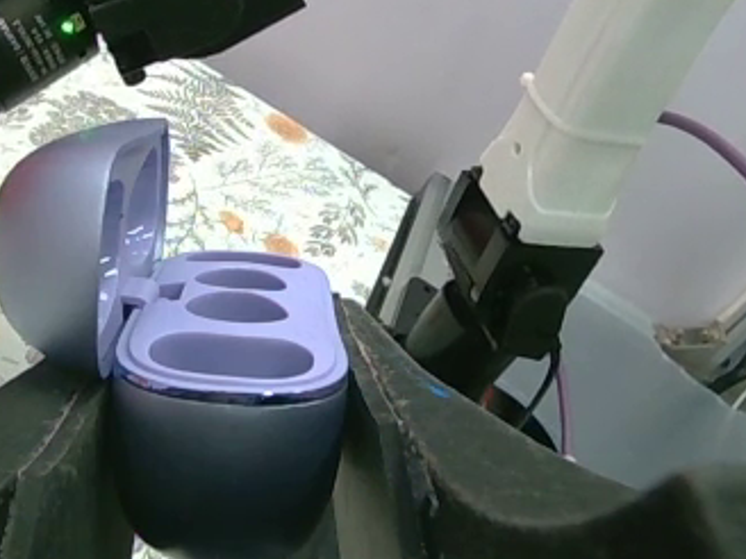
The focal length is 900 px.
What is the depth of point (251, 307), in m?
0.12
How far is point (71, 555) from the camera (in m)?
0.09
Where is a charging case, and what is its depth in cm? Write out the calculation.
Position in the image: (219, 344)
Edges: (70, 137), (309, 532)
Size in the image = sqrt((309 - 70)**2 + (532 - 137)**2) = 462 px
True size ~ 5.2 cm
Distance from the camera = focal length * true size / size in the image = 900 * 5.2 / 462 = 10.1 cm
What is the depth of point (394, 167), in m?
0.84
